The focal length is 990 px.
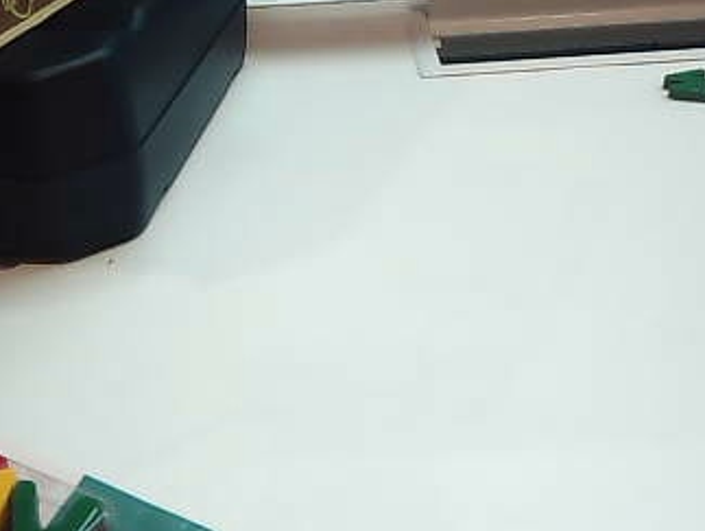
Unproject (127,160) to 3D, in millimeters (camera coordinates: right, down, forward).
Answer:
(-98, -46, 425)

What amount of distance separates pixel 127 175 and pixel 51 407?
0.121m

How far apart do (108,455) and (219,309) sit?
88 mm

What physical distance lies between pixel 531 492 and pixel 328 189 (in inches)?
8.46

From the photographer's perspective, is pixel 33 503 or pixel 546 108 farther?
pixel 546 108

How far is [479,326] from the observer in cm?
38.0

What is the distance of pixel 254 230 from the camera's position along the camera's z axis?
449 millimetres

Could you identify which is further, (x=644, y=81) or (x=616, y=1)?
(x=616, y=1)

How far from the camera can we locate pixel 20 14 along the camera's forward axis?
424 millimetres

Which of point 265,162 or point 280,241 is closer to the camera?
point 280,241

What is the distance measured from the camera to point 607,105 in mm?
547

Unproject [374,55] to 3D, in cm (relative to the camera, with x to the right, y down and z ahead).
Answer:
(1.4, -13.4, 63.2)

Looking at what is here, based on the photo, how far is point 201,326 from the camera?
0.387m

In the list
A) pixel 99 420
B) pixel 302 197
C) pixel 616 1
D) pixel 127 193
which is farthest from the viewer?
pixel 616 1

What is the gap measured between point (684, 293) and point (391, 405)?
0.131m

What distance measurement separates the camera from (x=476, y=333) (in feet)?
1.235

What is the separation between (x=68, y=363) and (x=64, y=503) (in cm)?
11.3

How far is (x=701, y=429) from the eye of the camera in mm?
328

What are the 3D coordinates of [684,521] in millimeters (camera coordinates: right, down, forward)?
(96, 74, 296)

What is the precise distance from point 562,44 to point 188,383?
0.380 metres

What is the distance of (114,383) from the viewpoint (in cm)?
35.8

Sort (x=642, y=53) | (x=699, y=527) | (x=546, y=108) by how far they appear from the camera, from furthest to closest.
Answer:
(x=642, y=53)
(x=546, y=108)
(x=699, y=527)

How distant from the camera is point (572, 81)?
22.84 inches
